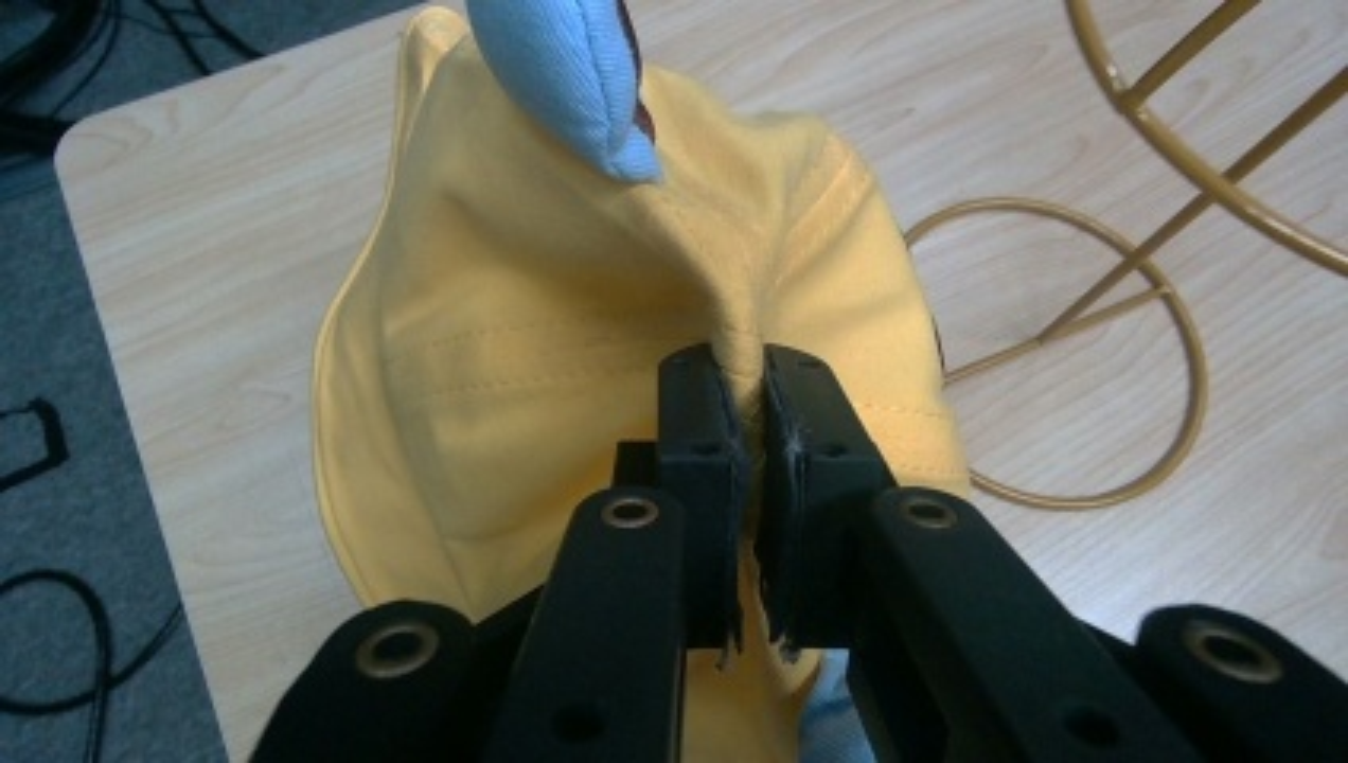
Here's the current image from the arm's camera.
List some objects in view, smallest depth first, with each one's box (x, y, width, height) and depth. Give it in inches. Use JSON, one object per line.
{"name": "gold wire stand", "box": [1068, 0, 280, 277], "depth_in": 5.5}
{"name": "black cable", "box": [0, 569, 184, 194], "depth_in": 31.4}
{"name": "black cable", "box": [0, 397, 70, 96], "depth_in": 35.8}

